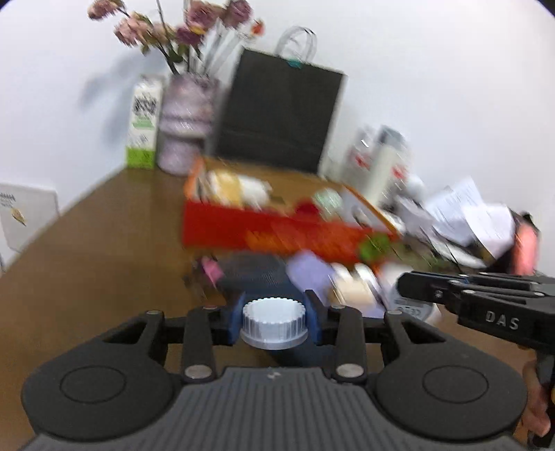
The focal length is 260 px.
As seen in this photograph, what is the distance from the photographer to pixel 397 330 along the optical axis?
0.264 feet

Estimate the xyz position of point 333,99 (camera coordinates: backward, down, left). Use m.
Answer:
(-0.534, -0.307, -0.135)

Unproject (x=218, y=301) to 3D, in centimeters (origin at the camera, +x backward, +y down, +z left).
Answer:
(-27.0, 7.5, 6.2)

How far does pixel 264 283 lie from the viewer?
268 millimetres

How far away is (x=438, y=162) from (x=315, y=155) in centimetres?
49.3

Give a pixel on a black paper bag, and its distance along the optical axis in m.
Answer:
(281, 110), 0.546 m

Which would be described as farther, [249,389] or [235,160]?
[235,160]

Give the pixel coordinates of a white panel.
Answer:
(26, 214)

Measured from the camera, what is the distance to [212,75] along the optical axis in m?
0.57

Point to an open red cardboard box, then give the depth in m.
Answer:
(270, 232), 0.344 m

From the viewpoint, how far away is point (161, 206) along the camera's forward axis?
42.5 cm

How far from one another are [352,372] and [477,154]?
1068 mm

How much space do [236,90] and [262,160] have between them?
0.18 meters

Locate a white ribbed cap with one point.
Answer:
(273, 323)

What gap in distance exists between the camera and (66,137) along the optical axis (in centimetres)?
57.7

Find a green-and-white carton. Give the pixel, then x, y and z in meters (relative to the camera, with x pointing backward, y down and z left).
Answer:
[143,121], at (-0.519, -0.264, 0.313)

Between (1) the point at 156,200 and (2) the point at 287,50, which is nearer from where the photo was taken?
(1) the point at 156,200

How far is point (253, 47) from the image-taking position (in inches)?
21.49

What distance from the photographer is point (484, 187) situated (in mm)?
803

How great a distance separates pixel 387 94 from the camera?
2.072 ft

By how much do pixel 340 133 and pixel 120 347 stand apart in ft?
2.42

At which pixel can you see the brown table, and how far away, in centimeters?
(104,242), 29.8 centimeters

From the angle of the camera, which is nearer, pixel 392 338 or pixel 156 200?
pixel 392 338
